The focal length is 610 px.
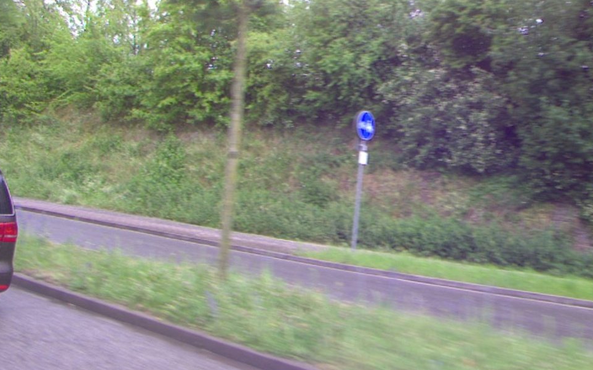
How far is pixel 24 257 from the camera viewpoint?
6.39 m

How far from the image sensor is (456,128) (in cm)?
1606

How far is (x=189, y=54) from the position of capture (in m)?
23.3

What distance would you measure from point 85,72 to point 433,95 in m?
16.6

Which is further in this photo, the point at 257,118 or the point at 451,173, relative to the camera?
the point at 257,118

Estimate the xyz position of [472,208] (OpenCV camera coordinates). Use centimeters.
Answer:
(469, 59, 1570)

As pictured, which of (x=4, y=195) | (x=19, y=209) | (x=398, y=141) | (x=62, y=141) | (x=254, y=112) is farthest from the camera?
(x=62, y=141)

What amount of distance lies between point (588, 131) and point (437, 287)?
6.00 m

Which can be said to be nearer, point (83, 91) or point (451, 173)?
point (451, 173)

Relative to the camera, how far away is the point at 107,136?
87.8 ft

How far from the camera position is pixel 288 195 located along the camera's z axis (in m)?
19.3

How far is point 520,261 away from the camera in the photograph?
13720 mm

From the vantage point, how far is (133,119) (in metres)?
26.1

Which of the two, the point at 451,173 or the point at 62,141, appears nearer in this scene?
the point at 451,173

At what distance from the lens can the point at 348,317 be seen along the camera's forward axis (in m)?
6.21

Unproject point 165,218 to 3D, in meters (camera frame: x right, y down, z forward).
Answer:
(-4.08, 1.07, 20.48)

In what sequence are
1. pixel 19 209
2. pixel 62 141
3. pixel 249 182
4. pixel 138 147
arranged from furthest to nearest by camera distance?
1. pixel 62 141
2. pixel 138 147
3. pixel 249 182
4. pixel 19 209

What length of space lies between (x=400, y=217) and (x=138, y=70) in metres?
13.2

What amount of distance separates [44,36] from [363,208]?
18.3 meters

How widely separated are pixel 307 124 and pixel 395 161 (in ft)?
14.0

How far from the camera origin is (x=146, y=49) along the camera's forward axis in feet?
80.3

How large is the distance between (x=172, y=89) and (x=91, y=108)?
699cm

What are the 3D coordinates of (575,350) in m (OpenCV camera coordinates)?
(2.59, 1.48, 5.24)
